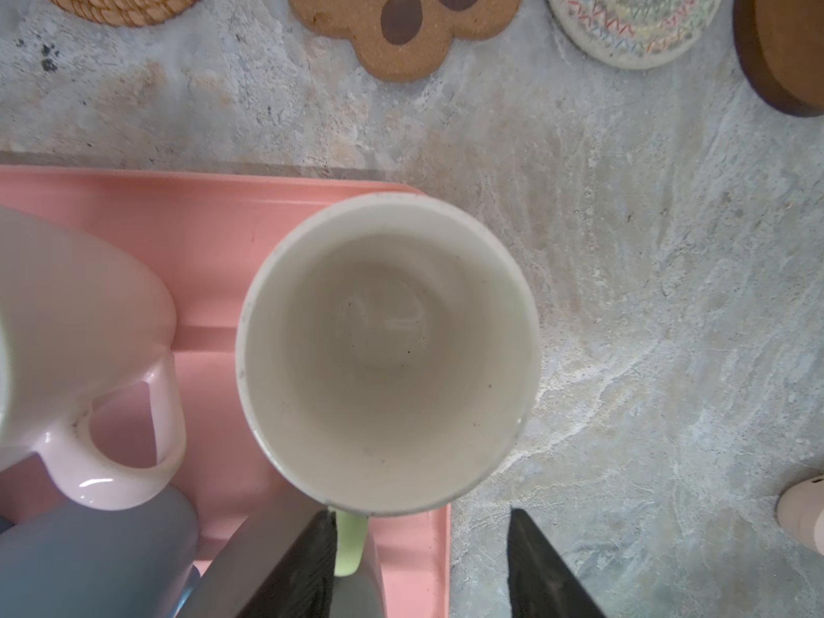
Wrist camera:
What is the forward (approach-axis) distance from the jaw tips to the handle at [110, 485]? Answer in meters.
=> roughly 0.011 meters
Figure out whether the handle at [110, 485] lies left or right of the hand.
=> left
